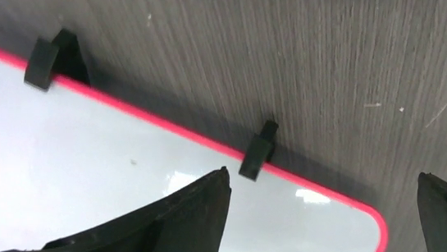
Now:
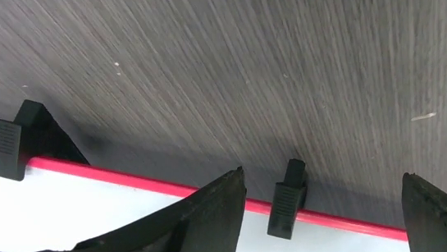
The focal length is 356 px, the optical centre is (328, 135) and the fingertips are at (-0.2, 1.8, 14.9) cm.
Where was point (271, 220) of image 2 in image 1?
[243, 165]
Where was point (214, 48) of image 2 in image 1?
[232, 22]
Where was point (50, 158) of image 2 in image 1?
[72, 79]
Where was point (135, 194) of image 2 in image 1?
[137, 126]
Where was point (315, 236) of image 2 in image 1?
[275, 184]
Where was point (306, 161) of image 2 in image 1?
[279, 124]
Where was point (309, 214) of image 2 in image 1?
[273, 167]
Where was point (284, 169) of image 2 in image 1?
[260, 128]
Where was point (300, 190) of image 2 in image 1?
[270, 147]
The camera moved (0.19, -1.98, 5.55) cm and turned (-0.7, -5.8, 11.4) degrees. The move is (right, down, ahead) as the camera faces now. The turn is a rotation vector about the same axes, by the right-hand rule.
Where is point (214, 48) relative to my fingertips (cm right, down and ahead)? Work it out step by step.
Same point in image 1: (232, 22)
Lens distortion: small
Without the rotation = (232, 22) rotated by (0.7, 5.8, -11.4) degrees = (249, 37)
Parallax in x = 249 - 214 = 35 px
Pixels from centre = 249 - 328 = -79 px
Depth = (focal length · move right - pixels from centre · move ahead) / parallax = (356 · 0.19 - (-79) · 5.55) / 35 = (67.64 - (-438.45)) / 35 = 506.09 / 35 = 14.5 cm
Right of the camera = (x - centre x) · depth / focal length = (214 - 328) · 14.5 / 356 = -4.6 cm
Down from the camera = (y - centre y) · depth / focal length = (48 - 135) · 14.5 / 356 = -3.5 cm
From the fingertips = (right, down, depth) - fingertips = (-4.6, -3.5, 14.5) - (-0.2, 1.8, 14.9) = (-4.4, -5.3, -0.4) cm
Would closing now pinch that exact spot? no
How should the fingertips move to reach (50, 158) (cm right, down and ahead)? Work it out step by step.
Same point in image 1: (72, 79)
Lens distortion: small
Without the rotation = (72, 79) rotated by (0.7, 5.8, -11.4) degrees = (117, 123)
Parallax in x = 117 - 50 = 67 px
Pixels from centre = 117 - 328 = -211 px
Depth = (focal length · move right - pixels from centre · move ahead) / parallax = (356 · 0.19 - (-211) · 5.55) / 67 = (67.64 - (-1171.05)) / 67 = 1238.69 / 67 = 18.5 cm
Right of the camera ≈ -14.7 cm
Down from the camera ≈ 1.2 cm
From the fingertips = (right, down, depth) - fingertips = (-14.7, 1.2, 18.5) - (-0.2, 1.8, 14.9) = (-14.5, -0.6, 3.6) cm
Would closing now pinch that exact spot? no
